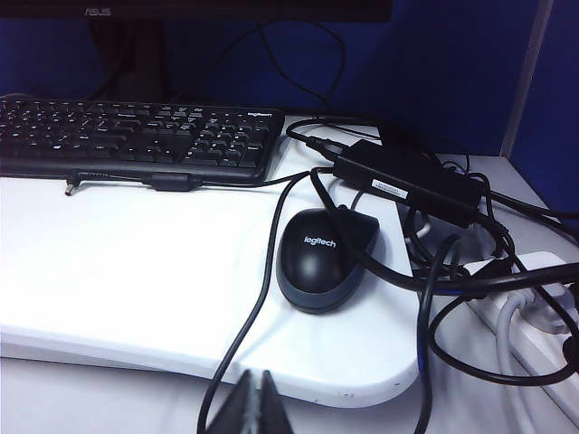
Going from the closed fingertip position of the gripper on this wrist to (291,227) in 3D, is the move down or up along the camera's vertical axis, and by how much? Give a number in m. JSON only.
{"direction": "up", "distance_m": 0.029}

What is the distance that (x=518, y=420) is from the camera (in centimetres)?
20.1

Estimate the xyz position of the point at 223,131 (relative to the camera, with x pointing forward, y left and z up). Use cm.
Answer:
(44.4, 7.8, 9.1)

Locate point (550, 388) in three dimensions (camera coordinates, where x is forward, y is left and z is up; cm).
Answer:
(25.7, -16.0, -10.8)

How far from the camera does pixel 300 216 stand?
283 mm

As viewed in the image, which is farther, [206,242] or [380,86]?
[380,86]

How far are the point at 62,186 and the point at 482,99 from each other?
21.01 inches

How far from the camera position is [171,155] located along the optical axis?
1.315 ft

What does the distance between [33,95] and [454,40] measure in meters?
0.614

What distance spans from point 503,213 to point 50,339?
45.2cm

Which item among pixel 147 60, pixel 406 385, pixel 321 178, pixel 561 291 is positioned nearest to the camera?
pixel 406 385

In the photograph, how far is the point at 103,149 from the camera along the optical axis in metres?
0.409

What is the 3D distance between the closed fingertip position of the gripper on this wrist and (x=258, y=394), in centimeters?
1.2

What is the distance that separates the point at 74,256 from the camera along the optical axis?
0.972 ft

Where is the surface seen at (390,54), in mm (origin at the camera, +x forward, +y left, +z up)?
(555, -128, 216)

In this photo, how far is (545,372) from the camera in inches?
10.20

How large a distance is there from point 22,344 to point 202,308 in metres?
0.104

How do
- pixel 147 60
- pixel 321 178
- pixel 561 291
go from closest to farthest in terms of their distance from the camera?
pixel 561 291
pixel 321 178
pixel 147 60

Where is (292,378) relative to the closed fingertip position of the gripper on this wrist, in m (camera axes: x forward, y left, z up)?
(0.113, -0.008, -0.045)

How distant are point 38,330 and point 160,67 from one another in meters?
0.376

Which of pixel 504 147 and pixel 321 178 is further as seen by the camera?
pixel 504 147

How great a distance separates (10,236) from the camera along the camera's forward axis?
0.318m

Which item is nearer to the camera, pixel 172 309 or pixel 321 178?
pixel 172 309

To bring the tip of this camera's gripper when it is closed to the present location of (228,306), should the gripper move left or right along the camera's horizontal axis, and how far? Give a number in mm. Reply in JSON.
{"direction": "left", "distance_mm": 32}

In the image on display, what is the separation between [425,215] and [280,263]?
0.176 metres

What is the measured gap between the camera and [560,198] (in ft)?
1.542

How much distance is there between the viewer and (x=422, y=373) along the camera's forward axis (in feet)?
0.540
